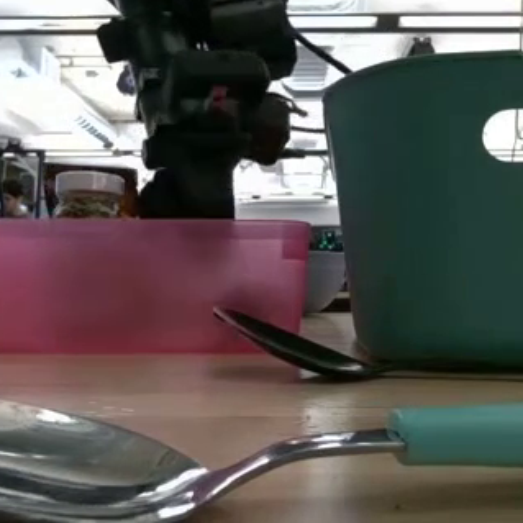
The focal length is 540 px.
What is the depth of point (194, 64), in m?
0.312
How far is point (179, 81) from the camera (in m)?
0.307
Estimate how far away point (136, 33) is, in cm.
41.3
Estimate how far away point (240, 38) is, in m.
0.418
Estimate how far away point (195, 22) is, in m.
0.438
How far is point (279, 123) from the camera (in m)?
0.408
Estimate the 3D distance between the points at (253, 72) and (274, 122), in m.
0.084
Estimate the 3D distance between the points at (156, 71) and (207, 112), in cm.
7.3
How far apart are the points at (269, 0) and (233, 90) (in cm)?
11.6
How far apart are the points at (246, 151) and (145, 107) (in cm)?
8.6
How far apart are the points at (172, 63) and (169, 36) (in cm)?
11.1
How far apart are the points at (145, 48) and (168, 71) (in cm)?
10.7
